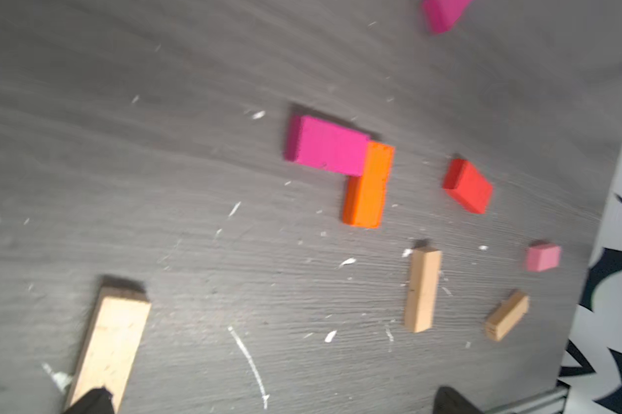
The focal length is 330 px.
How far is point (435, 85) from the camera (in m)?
0.291
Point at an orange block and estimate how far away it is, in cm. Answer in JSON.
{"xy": [365, 197], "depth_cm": 24.8}
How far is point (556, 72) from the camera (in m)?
0.400
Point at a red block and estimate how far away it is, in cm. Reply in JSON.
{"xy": [468, 186], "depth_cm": 31.7}
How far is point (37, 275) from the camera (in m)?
0.163
